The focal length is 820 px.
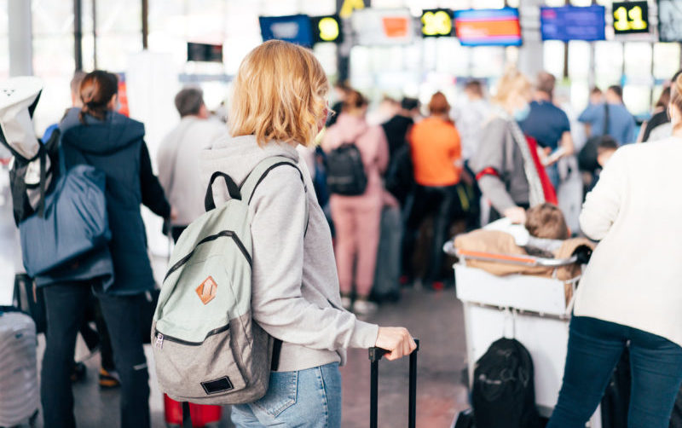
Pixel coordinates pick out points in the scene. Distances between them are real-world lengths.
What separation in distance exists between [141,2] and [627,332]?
1280cm

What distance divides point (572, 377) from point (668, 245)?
554 millimetres

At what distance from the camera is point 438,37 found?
460 inches

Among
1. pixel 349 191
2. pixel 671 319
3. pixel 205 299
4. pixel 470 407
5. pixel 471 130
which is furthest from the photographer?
pixel 471 130

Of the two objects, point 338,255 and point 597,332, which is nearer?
point 597,332

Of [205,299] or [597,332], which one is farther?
[597,332]

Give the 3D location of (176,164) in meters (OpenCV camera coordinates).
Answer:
(-0.99, -0.30, 4.97)

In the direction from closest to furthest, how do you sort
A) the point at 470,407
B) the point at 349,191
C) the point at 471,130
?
the point at 470,407 < the point at 349,191 < the point at 471,130

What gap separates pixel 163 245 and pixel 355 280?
3009 mm

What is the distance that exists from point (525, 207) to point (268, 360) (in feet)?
9.21

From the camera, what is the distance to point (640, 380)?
8.38ft

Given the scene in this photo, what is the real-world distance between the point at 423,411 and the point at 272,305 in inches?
108

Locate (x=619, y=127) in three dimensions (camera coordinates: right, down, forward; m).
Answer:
(3.32, -1.03, 9.82)

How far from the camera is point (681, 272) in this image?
2.47m

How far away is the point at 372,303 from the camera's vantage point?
665 centimetres

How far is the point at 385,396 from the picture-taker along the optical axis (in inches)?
175

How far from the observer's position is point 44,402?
344 cm

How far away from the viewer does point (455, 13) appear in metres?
11.6

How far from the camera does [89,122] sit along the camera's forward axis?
347cm

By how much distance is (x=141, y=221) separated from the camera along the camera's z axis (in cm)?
357

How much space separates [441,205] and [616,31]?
5.51 m

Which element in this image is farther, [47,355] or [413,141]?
[413,141]

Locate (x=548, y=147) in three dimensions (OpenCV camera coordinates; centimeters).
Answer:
(151, -49, 599)
